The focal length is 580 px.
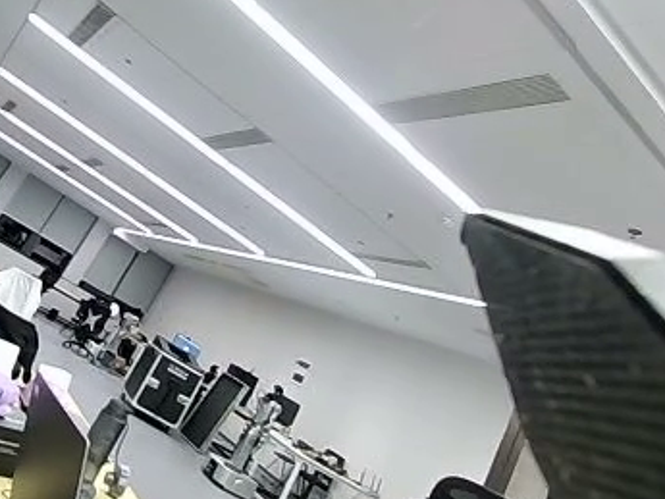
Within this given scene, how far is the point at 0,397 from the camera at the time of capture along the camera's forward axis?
1041 mm

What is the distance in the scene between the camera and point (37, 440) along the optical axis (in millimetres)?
926

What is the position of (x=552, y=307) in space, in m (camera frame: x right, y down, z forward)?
(0.025, 0.006, 0.074)

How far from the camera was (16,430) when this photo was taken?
41.85 inches

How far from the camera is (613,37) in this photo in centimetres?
223.7

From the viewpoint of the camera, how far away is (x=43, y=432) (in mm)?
910

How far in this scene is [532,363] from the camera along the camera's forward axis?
7.8 centimetres

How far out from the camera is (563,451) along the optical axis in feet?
0.24

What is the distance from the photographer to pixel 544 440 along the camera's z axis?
0.08 m

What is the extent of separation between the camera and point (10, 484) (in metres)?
1.05
